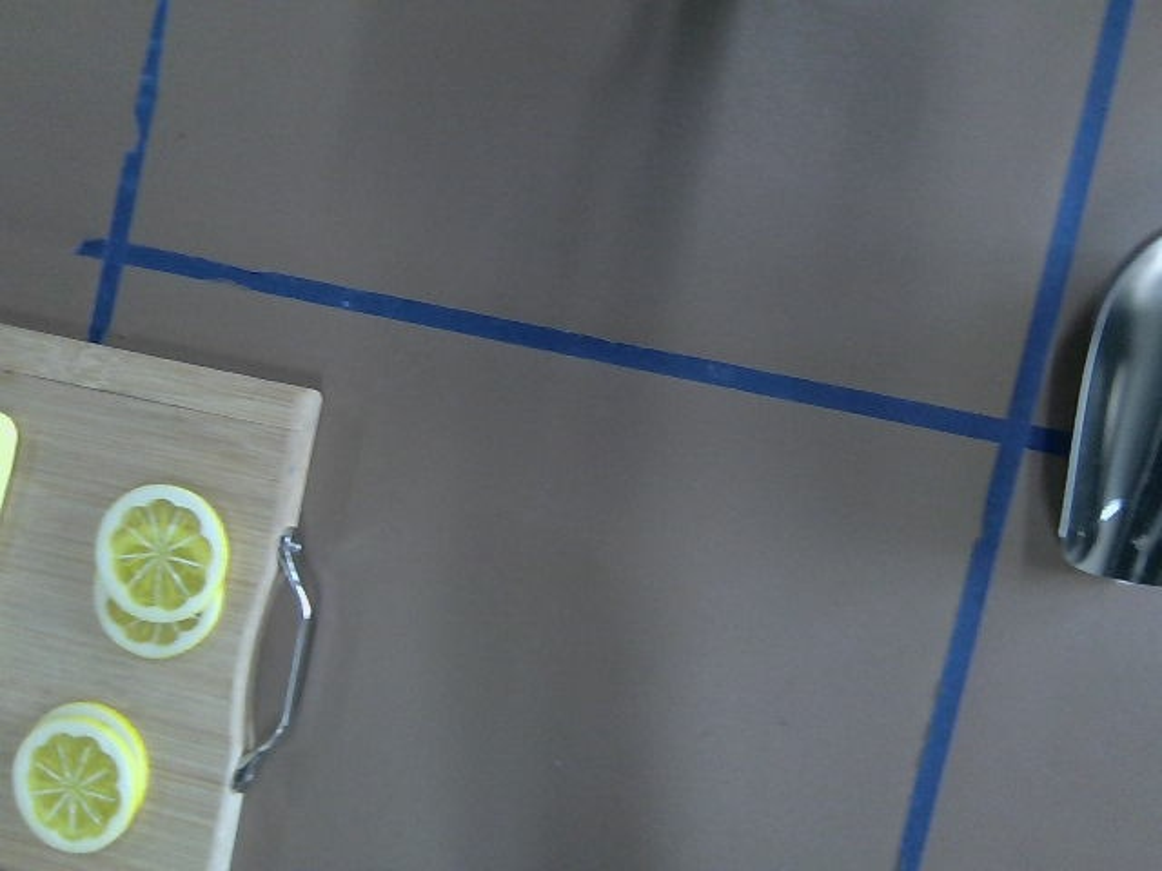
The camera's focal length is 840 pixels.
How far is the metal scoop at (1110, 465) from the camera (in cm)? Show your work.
Actual size ≈ 11.2 cm
Edges: (1110, 289), (1110, 577)
Size in the image = 577 - 289 = 288 px
Depth = focal length × actual size / size in the image = 840 × 11.2 / 288 = 32.7 cm
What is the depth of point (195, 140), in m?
0.38
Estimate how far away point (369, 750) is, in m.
0.38
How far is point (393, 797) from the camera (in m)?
0.37
